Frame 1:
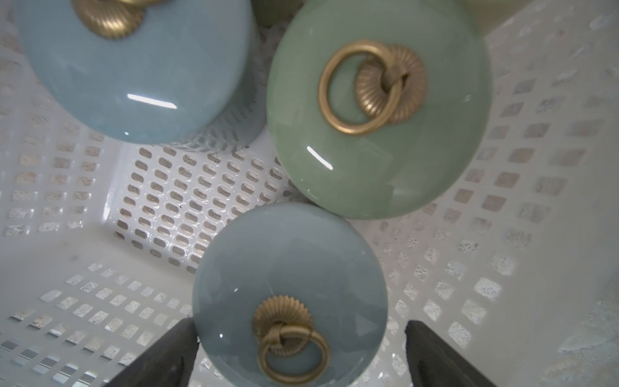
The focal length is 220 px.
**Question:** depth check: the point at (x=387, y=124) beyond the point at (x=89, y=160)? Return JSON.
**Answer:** {"result": false}

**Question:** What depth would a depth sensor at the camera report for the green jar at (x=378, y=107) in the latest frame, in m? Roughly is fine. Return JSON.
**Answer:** {"result_m": 0.07}

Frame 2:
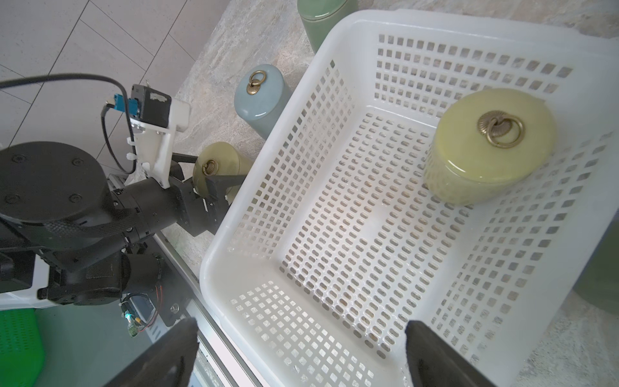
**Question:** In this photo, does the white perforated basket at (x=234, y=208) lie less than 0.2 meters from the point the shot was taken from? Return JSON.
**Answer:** {"result": false}

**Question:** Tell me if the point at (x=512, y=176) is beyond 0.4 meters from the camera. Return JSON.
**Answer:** {"result": false}

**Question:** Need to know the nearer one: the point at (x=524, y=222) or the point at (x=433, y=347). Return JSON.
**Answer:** {"result": "point at (x=433, y=347)"}

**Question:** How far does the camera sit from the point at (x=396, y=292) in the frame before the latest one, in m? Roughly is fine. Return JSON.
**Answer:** {"result_m": 0.13}

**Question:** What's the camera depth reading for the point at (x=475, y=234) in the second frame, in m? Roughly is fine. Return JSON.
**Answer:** {"result_m": 0.25}

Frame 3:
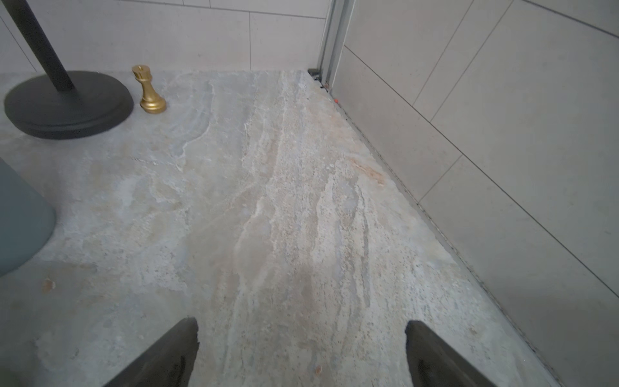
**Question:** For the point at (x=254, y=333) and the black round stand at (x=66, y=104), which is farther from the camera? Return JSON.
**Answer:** {"result": "black round stand at (x=66, y=104)"}

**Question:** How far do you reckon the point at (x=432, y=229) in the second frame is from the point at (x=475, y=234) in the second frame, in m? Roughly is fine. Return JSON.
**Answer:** {"result_m": 0.04}

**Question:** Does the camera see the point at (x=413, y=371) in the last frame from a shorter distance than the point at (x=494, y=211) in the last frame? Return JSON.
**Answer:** {"result": true}

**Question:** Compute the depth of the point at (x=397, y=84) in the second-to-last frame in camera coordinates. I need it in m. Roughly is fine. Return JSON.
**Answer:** {"result_m": 0.27}

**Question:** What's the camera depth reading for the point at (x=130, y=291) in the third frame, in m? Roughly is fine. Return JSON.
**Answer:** {"result_m": 0.16}

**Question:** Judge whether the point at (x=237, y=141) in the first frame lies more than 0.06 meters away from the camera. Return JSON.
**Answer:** {"result": true}

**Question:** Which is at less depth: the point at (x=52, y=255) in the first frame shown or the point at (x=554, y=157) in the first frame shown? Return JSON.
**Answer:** {"result": "point at (x=554, y=157) in the first frame shown"}

